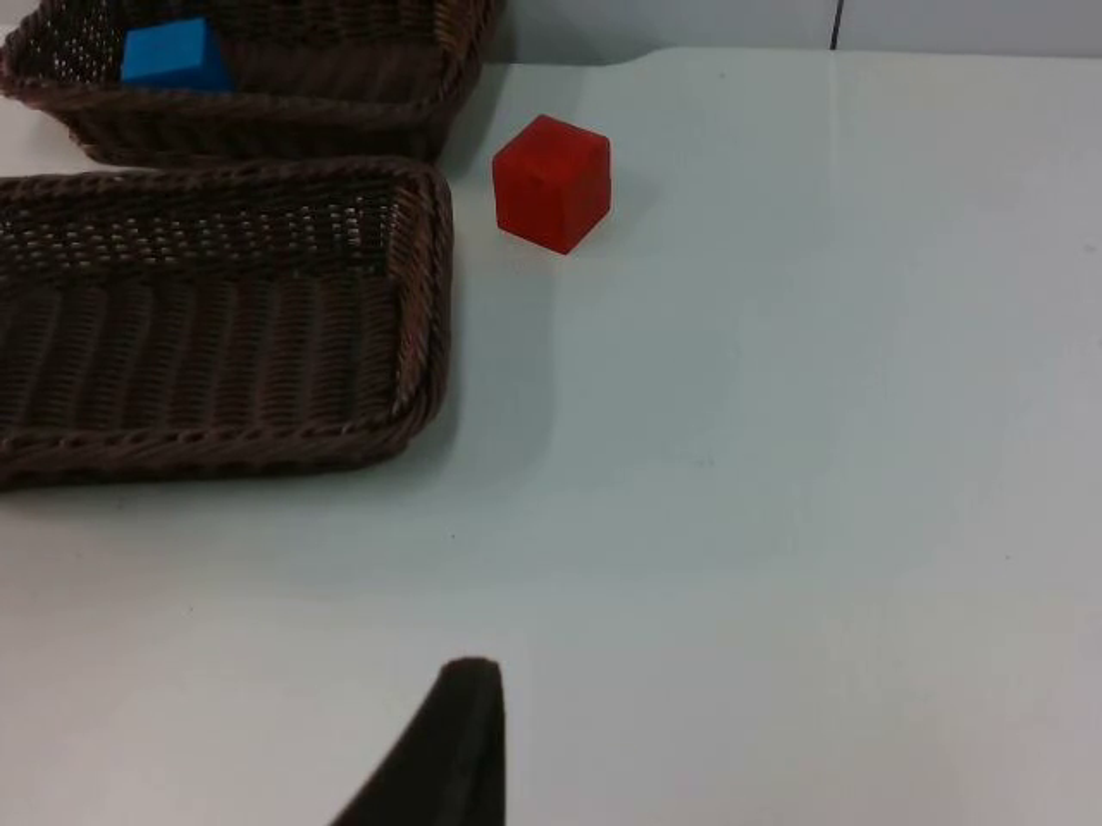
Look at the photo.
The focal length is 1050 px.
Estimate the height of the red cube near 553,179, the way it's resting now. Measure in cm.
5.0cm
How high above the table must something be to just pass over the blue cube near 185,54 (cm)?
7.1cm
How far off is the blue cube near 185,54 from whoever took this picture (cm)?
62.2cm
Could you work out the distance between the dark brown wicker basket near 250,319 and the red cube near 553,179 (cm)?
17.6cm
